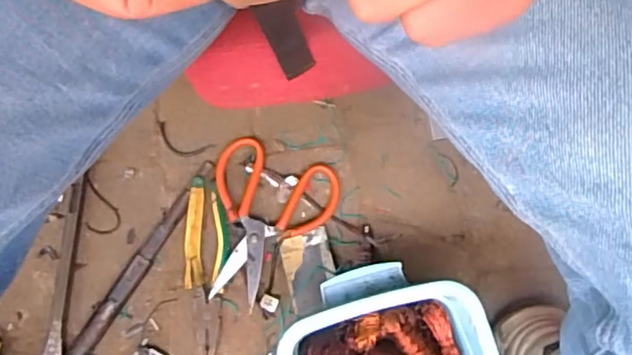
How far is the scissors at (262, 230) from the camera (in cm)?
70.2
